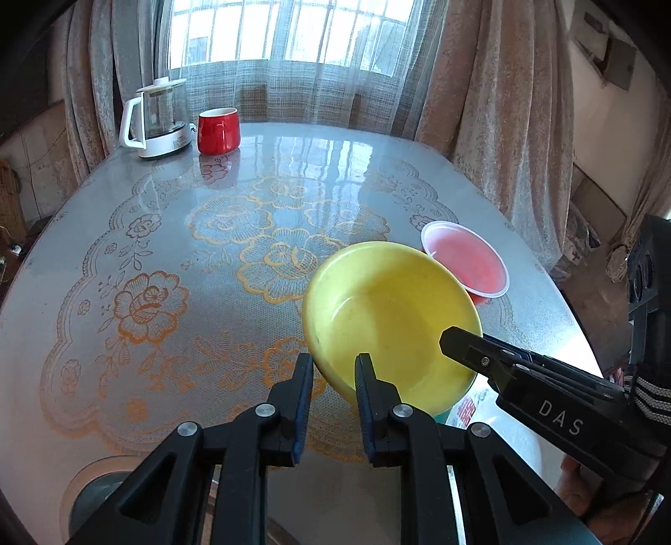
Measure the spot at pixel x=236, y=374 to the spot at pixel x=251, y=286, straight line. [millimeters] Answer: About 91 millimeters, straight-line.
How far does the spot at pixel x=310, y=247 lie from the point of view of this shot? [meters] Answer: Roughly 0.291 meters.
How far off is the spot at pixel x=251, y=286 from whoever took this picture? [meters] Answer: The depth is 0.243 meters.
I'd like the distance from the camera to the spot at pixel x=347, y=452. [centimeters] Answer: That's 16.4 centimeters.
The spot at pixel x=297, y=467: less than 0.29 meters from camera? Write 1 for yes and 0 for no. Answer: 1
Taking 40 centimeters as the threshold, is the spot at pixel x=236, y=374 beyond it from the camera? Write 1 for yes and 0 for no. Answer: 0
